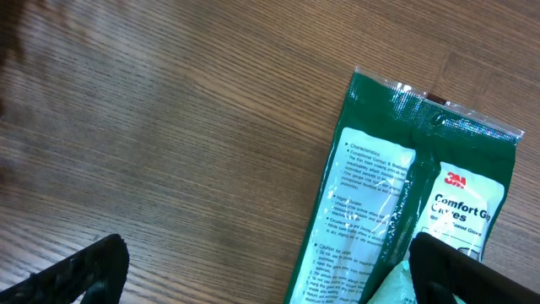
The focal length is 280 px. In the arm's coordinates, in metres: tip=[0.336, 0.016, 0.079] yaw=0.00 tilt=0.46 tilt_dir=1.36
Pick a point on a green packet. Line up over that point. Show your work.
Green packet: at (417, 176)
Going straight down, the gripper lands at: (255, 201)
Error right in the picture ~ 0.108 m
Error up in the picture ~ 0.018 m
Picture right, in the arm's axes = (cos(yaw), sin(yaw)) = (cos(0.00), sin(0.00)) = (1.000, 0.000)
Picture up, in the arm's axes = (-sin(yaw), cos(yaw)) = (0.000, 1.000)
Move = error right * picture right + error up * picture up = 0.108 * (1.000, 0.000) + 0.018 * (0.000, 1.000) = (0.108, 0.018) m
Goal = tip + move = (0.336, 0.016) + (0.108, 0.018) = (0.444, 0.034) m
Length of the move = sqrt(0.108**2 + 0.018**2) = 0.109 m
Lined up before moving (within 0.02 m)? 0.109 >= 0.02, so no
